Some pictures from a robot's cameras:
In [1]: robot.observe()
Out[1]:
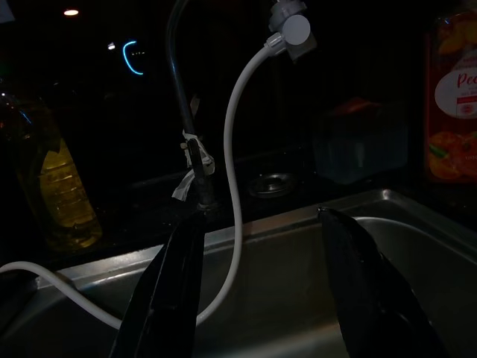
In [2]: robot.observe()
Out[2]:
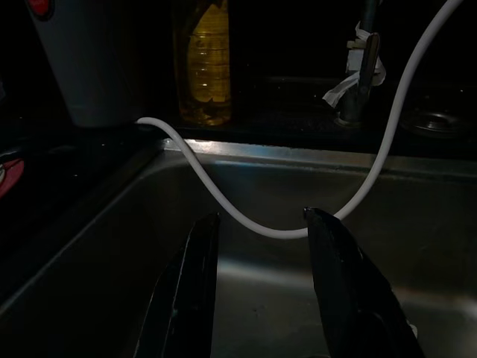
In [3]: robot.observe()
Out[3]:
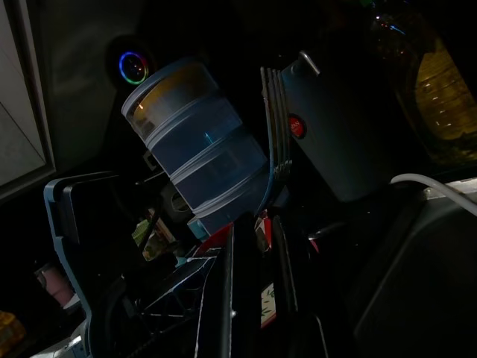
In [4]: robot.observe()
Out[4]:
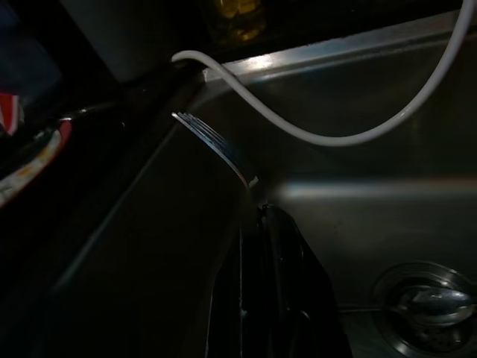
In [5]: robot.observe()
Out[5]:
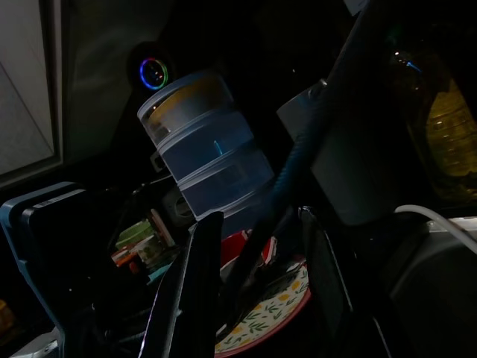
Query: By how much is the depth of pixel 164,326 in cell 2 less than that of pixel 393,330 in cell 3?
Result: 25.2 centimeters
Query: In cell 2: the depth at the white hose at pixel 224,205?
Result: 37.6 centimeters
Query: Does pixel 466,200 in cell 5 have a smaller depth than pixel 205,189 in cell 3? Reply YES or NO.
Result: YES
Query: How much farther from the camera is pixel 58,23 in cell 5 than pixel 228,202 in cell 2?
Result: 12.8 centimeters
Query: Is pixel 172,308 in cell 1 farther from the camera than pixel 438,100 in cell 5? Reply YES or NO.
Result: NO
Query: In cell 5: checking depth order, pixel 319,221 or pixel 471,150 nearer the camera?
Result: pixel 319,221
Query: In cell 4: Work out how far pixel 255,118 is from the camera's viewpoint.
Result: 37.1 centimeters
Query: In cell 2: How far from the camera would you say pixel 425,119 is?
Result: 38.1 centimeters
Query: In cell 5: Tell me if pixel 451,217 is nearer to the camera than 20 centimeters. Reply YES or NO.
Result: NO
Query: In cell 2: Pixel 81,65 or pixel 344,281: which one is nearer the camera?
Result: pixel 344,281
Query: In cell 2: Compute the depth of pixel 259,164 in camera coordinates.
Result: 38.3 centimeters
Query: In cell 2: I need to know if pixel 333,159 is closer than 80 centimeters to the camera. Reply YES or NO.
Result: YES
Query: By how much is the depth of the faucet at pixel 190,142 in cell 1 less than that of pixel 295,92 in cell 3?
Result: 7.3 centimeters
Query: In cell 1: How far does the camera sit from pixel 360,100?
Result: 45.3 centimeters
